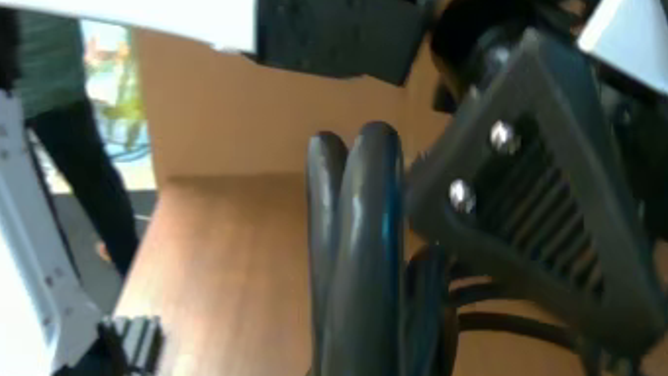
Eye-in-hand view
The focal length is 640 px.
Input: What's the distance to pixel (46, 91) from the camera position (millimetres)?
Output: About 1473 millimetres.
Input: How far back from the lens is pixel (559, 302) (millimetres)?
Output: About 151 millimetres.
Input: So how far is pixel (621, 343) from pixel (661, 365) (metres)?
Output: About 0.644 metres.
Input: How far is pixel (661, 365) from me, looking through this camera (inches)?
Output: About 26.9 inches.
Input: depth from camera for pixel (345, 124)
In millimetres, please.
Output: About 1013 millimetres.
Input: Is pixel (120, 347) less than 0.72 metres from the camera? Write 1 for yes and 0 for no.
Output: 1
